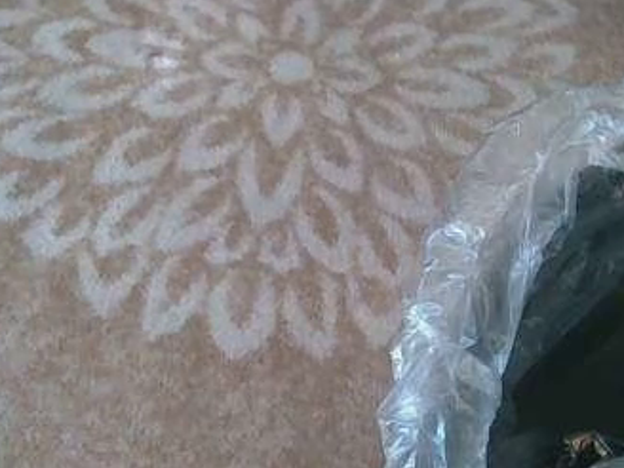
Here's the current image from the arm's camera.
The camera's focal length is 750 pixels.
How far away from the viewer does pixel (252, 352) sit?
~445 mm
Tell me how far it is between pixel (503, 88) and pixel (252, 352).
~273 mm
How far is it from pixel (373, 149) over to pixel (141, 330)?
~198 mm
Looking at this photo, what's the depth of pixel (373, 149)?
~523 mm
